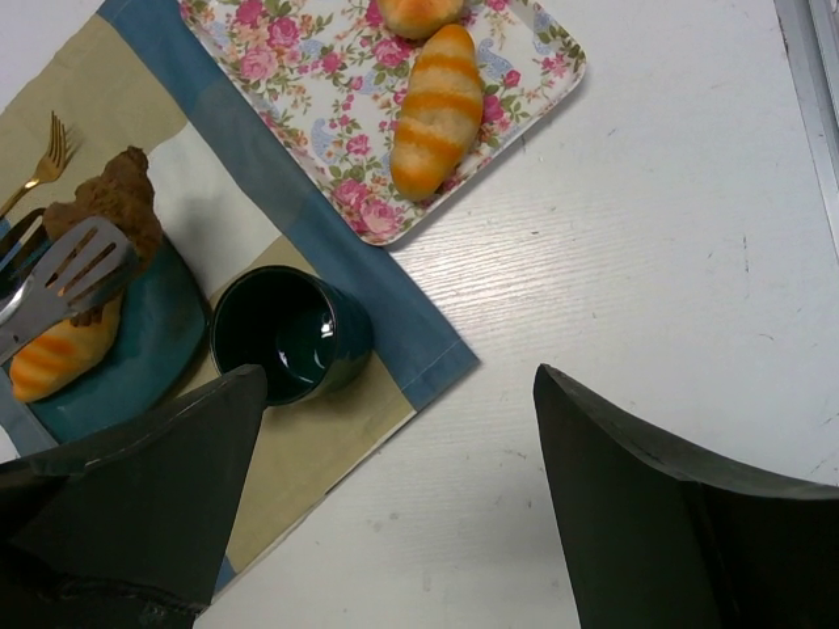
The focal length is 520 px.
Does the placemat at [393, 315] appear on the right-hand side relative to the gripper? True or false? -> false
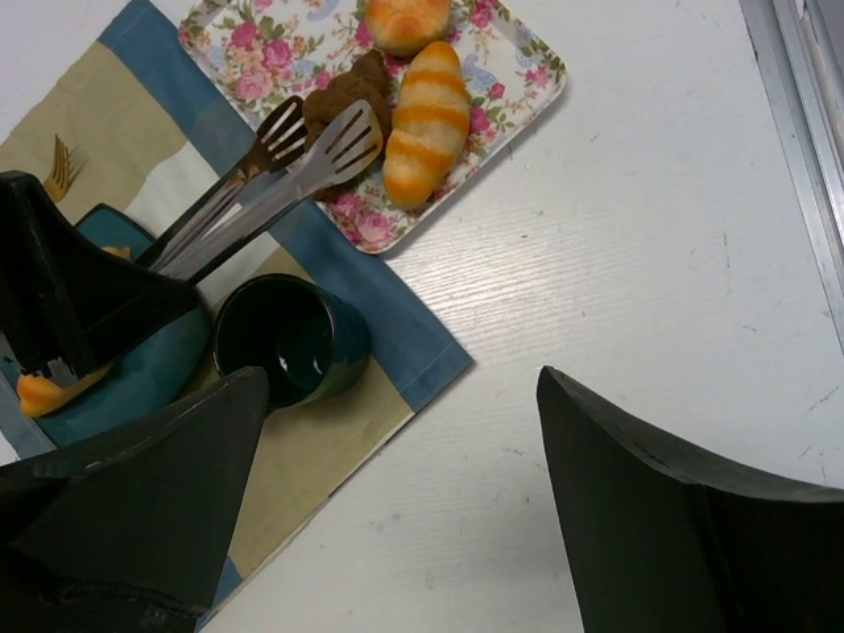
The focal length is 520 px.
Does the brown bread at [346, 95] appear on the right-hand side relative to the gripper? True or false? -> false
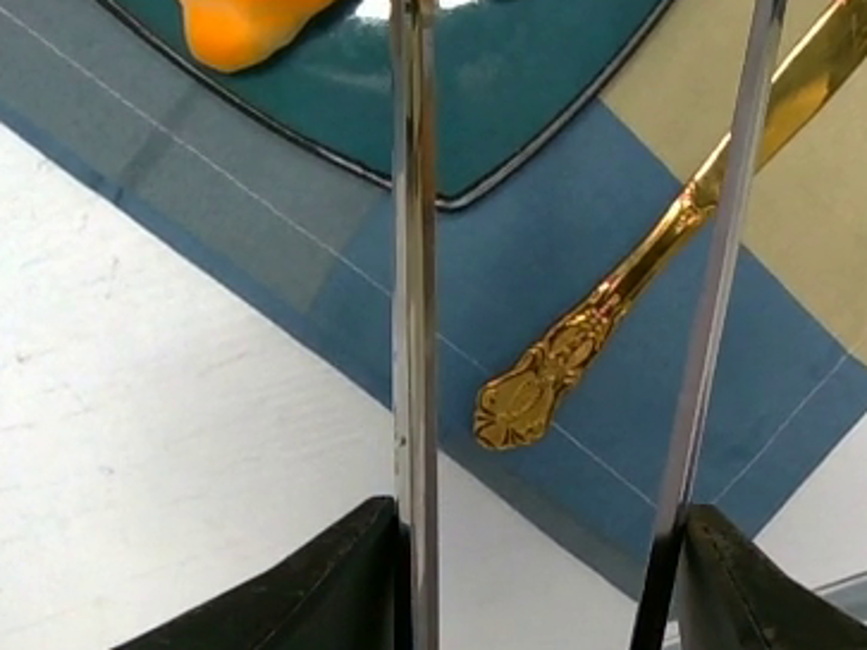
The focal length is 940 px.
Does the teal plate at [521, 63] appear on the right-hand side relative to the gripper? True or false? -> false
